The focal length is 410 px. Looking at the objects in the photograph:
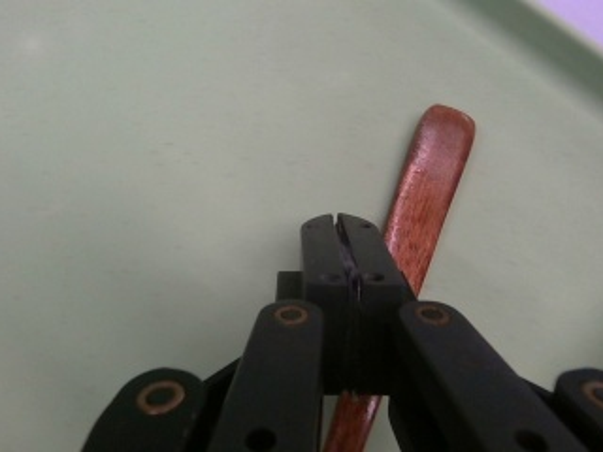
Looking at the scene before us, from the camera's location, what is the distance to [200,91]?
128mm

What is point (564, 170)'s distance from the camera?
0.394ft

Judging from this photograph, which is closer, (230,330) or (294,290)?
(294,290)

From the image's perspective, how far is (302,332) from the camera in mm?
64

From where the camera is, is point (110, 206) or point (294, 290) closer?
point (294, 290)

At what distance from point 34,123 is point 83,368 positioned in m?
0.076

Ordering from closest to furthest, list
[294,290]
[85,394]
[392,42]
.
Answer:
[294,290], [85,394], [392,42]

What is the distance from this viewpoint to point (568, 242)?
116 millimetres

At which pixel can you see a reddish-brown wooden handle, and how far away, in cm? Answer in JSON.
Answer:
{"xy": [428, 161], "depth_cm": 11.7}

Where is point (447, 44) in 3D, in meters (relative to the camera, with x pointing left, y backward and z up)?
(-0.046, -0.130, 0.058)

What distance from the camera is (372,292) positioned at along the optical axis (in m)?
0.073

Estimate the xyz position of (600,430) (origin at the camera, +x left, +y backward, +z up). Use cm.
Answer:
(-3.5, -4.8, -2.4)

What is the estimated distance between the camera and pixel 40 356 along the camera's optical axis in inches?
4.37

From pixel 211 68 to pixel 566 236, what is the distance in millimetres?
117

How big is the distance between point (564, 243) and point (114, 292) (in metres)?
0.128

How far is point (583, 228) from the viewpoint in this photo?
11.6 centimetres

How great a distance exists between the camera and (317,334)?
0.064 m

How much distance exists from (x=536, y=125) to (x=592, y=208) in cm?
2.9
